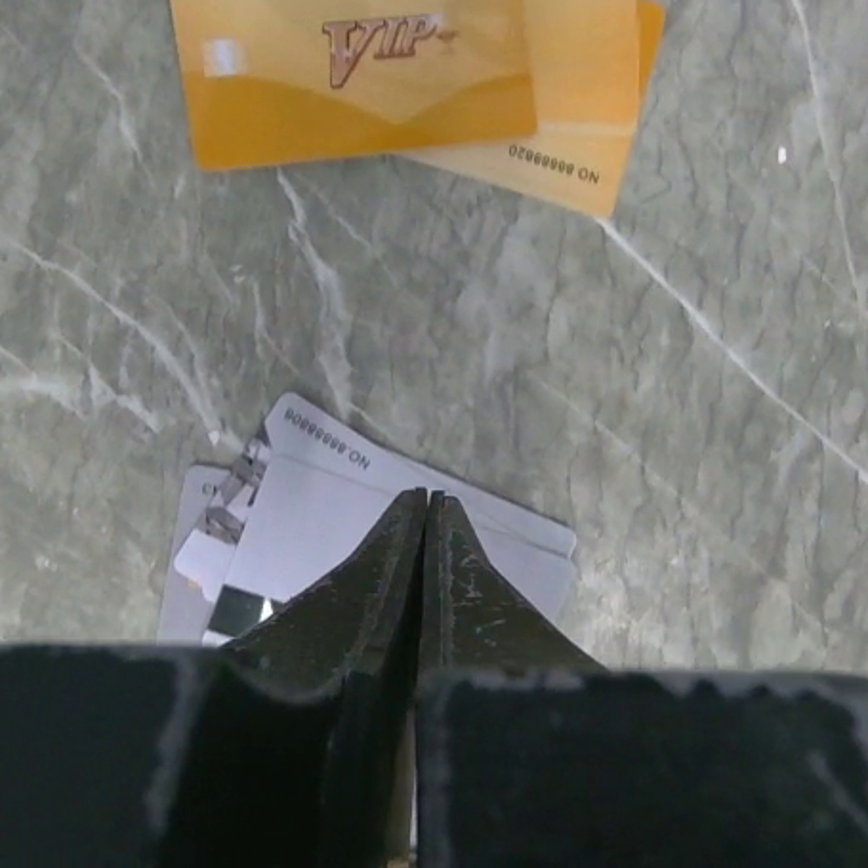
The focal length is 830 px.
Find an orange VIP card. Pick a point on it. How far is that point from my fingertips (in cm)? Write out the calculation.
Where the fingertips would meet: pixel (429, 512), depth ~ 14.9 cm
Orange VIP card: pixel (350, 48), depth ~ 20.1 cm
Forward = object depth - fingertip depth = 20.1 - 14.9 = 5.2 cm
Right of the fingertips ~ -2.2 cm
Down from the fingertips ~ -10.7 cm
Straight-line distance = sqrt(forward**2 + right**2 + down**2) = sqrt(5.2**2 + (-2.2)**2 + (-10.7)**2) = 12.1 cm
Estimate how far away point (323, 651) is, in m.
0.078
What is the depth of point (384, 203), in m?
0.211
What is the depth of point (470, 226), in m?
0.215
